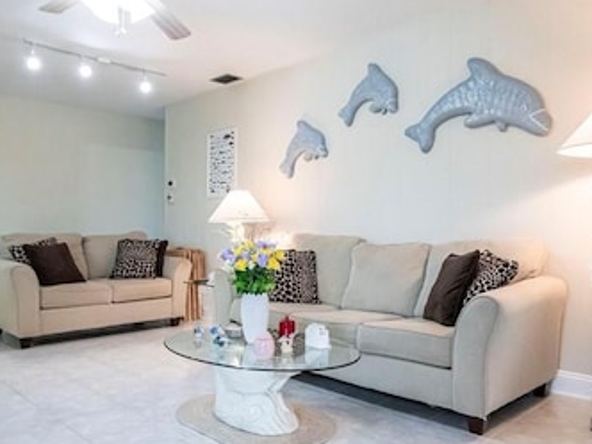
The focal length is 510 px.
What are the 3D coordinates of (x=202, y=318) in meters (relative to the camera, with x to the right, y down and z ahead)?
(-0.96, 1.00, 5.30)

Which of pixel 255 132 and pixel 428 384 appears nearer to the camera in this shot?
pixel 428 384

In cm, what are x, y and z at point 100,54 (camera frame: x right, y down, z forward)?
(-163, -140, 436)

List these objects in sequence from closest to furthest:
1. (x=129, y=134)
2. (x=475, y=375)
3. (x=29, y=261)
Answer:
(x=475, y=375)
(x=29, y=261)
(x=129, y=134)

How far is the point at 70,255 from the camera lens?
15.2 feet

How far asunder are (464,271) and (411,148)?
1.19 m

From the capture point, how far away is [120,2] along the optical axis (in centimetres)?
251

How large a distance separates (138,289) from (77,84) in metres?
2.21

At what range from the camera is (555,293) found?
2.77 meters

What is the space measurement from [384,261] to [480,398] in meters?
1.27

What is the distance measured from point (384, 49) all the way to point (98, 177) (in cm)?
397

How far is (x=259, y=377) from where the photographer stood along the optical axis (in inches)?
93.1

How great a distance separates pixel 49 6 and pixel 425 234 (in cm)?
265

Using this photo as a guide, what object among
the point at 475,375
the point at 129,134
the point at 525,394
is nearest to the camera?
the point at 475,375

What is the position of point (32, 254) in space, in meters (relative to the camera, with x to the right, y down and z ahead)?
(-2.21, 0.27, 4.35)

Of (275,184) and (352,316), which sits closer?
(352,316)

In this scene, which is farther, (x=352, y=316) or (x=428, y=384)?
(x=352, y=316)

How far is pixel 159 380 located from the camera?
10.7 feet

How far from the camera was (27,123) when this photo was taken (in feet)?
18.8

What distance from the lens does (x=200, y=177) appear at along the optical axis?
5.66 meters

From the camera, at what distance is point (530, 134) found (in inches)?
121

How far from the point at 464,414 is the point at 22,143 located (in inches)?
209

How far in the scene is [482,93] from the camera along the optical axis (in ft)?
10.7
